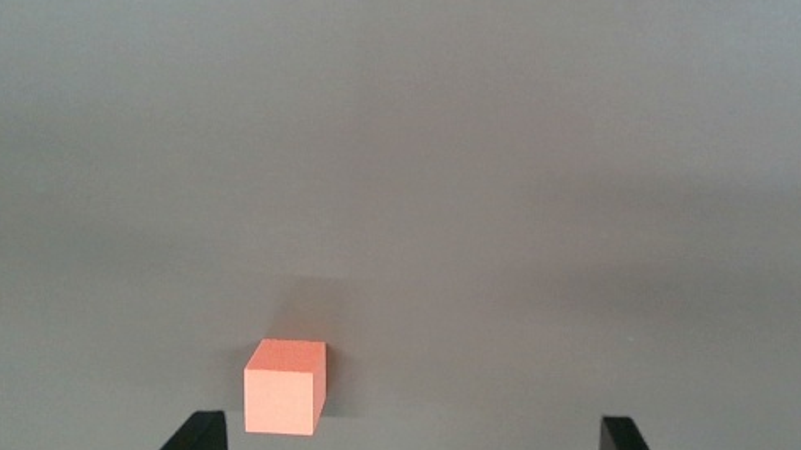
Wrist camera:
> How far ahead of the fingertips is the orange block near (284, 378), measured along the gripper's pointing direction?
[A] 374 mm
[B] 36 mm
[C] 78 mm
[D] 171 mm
[A] 374 mm
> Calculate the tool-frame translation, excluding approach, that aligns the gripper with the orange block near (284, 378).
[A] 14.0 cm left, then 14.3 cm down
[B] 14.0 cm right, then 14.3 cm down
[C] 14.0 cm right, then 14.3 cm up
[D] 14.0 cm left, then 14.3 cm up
[A] 14.0 cm left, then 14.3 cm down
